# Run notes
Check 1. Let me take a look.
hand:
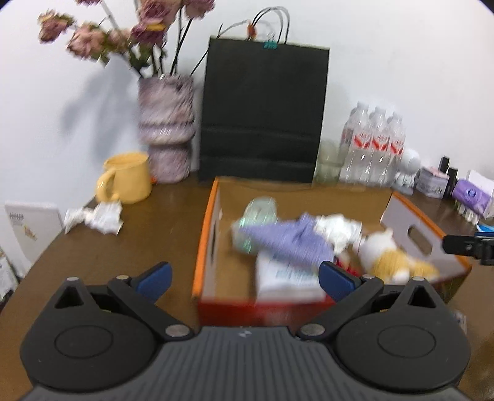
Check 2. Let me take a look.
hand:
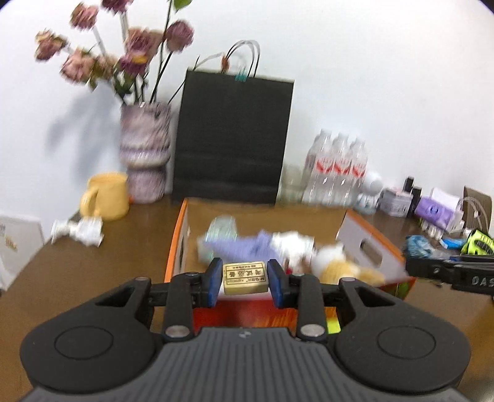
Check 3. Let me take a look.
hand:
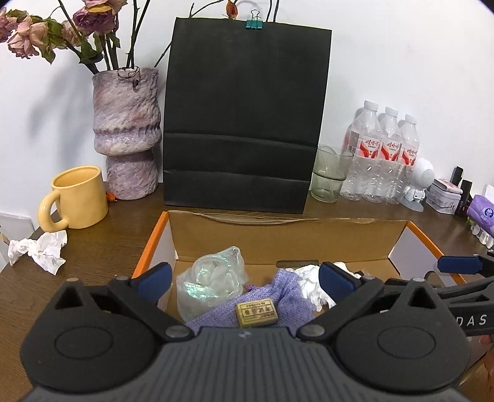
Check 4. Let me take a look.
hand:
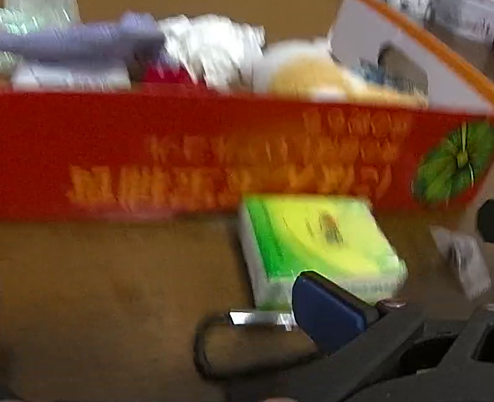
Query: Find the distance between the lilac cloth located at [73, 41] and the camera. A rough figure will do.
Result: Roughly 22 centimeters.
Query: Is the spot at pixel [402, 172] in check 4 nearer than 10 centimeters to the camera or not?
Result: No.
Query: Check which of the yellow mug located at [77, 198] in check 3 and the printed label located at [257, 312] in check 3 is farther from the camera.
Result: The yellow mug.
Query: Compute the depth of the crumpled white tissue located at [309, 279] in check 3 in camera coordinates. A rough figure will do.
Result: Roughly 23 centimeters.
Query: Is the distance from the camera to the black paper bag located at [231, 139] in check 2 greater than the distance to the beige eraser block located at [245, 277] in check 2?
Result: Yes.
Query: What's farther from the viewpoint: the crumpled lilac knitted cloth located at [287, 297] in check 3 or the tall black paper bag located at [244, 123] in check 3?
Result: The tall black paper bag.
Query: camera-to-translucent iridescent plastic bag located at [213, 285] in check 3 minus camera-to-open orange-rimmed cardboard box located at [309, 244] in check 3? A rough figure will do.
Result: Roughly -8 centimeters.
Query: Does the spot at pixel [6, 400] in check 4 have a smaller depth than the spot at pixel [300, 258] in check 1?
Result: Yes.
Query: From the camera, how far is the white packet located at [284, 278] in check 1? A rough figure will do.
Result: Roughly 22 centimeters.
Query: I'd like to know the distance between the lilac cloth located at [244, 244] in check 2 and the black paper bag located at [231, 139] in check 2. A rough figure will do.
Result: Roughly 27 centimeters.
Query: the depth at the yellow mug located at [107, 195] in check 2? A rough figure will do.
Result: Roughly 41 centimeters.
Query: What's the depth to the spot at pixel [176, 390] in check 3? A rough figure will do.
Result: Roughly 4 centimeters.
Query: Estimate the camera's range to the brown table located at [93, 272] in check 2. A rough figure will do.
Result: Roughly 28 centimeters.
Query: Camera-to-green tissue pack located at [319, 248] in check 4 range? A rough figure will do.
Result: Roughly 19 centimeters.
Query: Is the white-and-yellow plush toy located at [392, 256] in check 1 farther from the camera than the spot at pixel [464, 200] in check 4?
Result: No.
